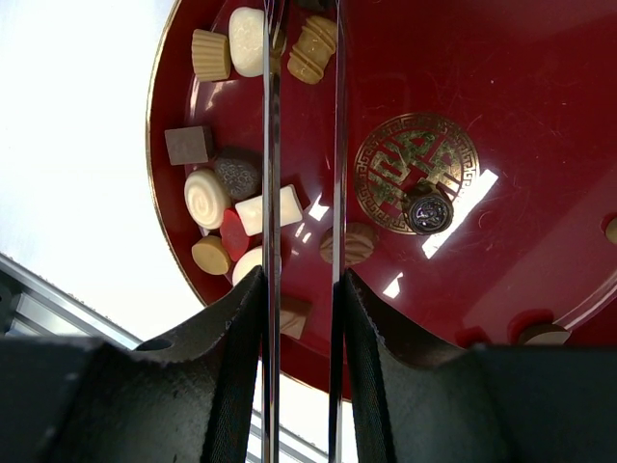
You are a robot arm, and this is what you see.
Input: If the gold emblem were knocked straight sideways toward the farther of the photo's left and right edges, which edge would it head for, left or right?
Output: Left.
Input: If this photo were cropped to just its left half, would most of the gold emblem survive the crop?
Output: No.
